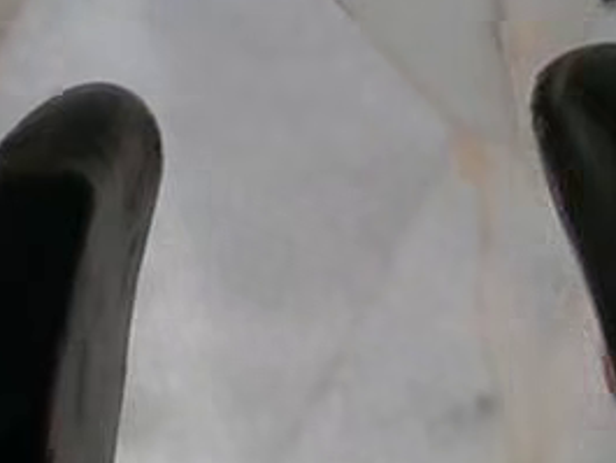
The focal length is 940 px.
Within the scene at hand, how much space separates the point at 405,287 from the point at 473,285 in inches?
2.04

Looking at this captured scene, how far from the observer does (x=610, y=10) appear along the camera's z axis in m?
0.706

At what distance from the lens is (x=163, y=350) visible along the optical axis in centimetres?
65.3

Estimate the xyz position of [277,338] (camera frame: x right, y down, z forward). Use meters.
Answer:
(-0.023, 0.074, 0.675)

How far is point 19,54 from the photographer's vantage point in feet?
1.963

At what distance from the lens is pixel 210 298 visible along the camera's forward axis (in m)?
0.657

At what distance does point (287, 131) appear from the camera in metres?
0.654

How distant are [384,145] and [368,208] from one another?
4.6 centimetres

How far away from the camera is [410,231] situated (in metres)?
0.690

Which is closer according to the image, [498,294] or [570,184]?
[570,184]

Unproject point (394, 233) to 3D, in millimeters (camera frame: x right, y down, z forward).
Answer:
(60, 0, 686)

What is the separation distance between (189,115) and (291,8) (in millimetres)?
103

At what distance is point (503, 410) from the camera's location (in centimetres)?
73.1

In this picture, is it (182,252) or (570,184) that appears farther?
(182,252)

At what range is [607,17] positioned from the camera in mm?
707

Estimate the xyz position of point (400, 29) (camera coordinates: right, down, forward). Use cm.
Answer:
(6.5, -14.4, 66.6)

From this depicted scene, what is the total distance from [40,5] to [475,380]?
0.410 meters

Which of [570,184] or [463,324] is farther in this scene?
[463,324]

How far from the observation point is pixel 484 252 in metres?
0.708

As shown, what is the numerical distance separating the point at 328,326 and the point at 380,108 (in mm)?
159

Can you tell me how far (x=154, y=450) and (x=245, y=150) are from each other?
0.709 ft
